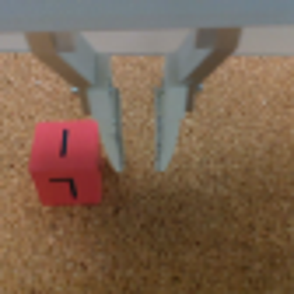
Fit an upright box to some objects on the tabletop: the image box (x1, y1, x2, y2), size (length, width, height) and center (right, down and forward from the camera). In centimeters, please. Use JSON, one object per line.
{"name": "red cube", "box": [28, 119, 102, 206], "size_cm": [3.6, 3.5, 3.5], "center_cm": [-4.4, 1.0, 21.3]}

